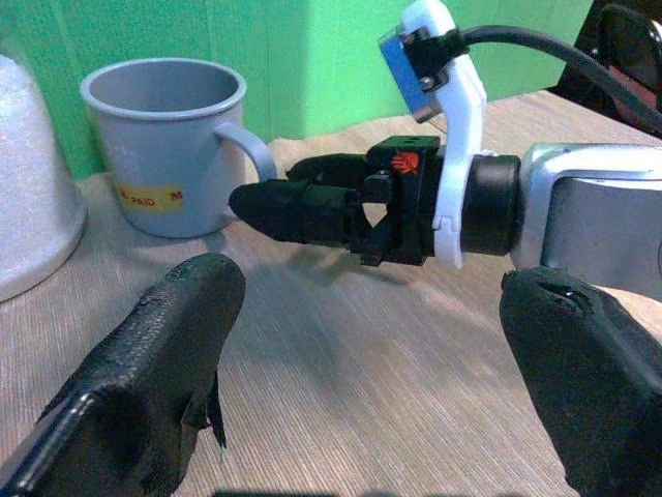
The cup less wide than 10 cm?
yes
Work out how far the cup is from the camera's viewpoint. Round it.
20 cm
